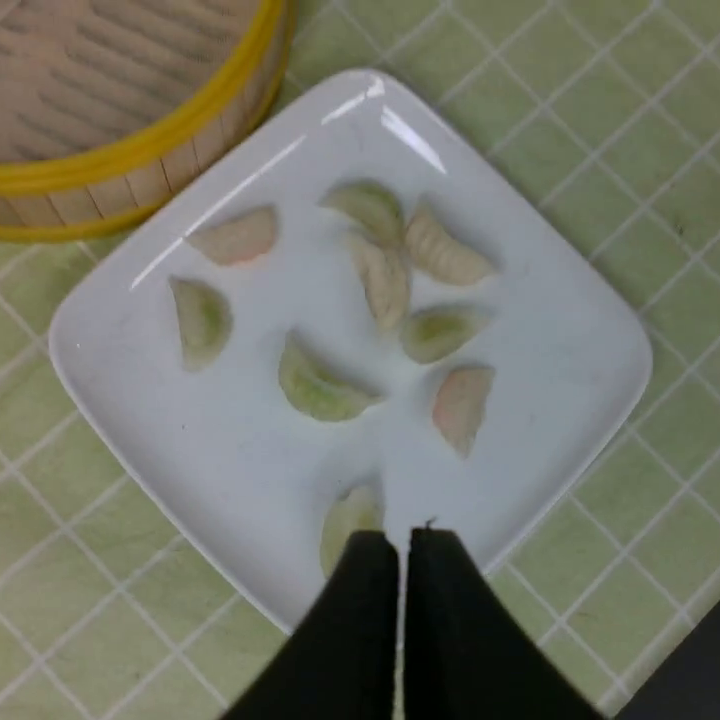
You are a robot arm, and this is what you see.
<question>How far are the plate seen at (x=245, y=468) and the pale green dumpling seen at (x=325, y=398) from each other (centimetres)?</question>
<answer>5.2 cm</answer>
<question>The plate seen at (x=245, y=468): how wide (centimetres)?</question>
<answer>23.9 cm</answer>
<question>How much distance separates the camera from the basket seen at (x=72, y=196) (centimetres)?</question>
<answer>41.4 cm</answer>
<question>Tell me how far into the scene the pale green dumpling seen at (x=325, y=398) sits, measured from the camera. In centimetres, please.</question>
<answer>43.8 cm</answer>
